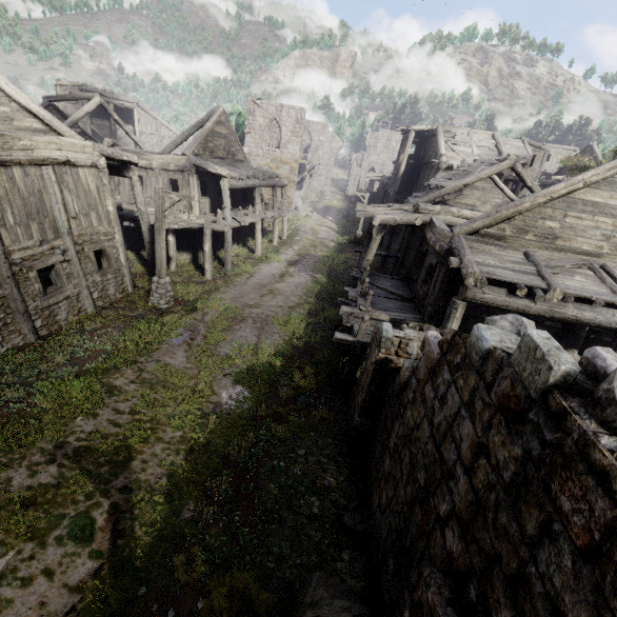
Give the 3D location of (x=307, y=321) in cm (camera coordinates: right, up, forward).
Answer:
(-3, -61, 1526)

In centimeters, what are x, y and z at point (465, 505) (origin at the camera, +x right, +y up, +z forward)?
(154, -194, 325)

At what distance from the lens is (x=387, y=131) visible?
187ft

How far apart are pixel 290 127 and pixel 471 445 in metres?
38.8

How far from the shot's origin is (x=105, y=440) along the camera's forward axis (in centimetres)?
747

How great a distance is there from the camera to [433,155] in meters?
28.8

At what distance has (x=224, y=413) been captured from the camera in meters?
8.84

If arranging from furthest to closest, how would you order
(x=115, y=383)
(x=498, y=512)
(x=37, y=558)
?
(x=115, y=383)
(x=37, y=558)
(x=498, y=512)

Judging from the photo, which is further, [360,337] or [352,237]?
[352,237]

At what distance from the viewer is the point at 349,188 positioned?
60.6 metres

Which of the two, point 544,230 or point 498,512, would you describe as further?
point 544,230

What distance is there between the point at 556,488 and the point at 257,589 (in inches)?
203

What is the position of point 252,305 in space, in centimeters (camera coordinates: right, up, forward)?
(-261, 11, 1562)

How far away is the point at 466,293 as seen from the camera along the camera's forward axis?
30.4 ft

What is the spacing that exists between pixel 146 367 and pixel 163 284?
4929 millimetres

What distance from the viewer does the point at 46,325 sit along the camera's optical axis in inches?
439

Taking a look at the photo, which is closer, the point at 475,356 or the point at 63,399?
the point at 475,356

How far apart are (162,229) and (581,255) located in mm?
14733

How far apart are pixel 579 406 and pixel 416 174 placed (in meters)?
35.8

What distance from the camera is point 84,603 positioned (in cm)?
480

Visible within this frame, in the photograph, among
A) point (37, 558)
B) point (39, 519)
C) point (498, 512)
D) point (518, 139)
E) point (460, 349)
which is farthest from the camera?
point (518, 139)

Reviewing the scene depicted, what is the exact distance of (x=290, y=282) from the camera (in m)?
19.5

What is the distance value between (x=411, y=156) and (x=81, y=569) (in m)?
39.7
